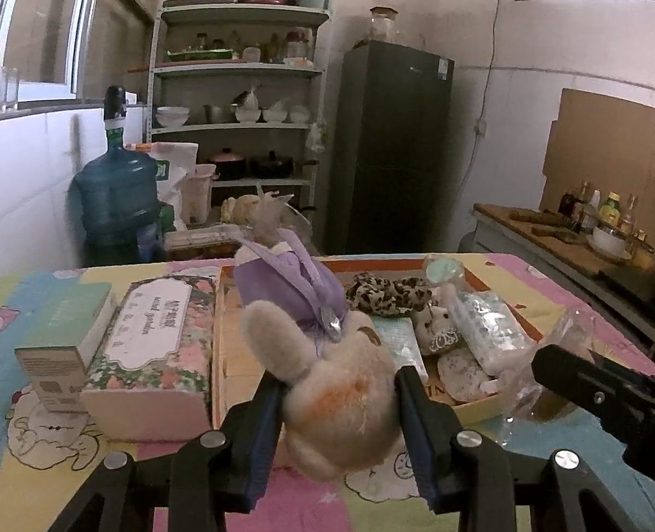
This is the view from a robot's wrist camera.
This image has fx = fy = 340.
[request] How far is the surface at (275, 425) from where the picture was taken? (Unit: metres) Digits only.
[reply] 0.092
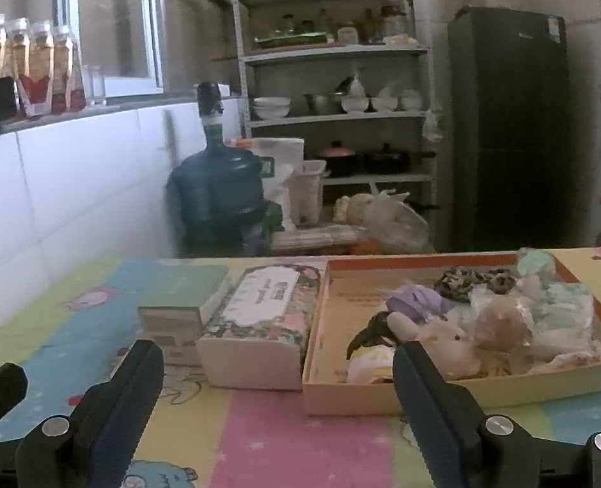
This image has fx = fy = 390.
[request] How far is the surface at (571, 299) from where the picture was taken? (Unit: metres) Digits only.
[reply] 0.283
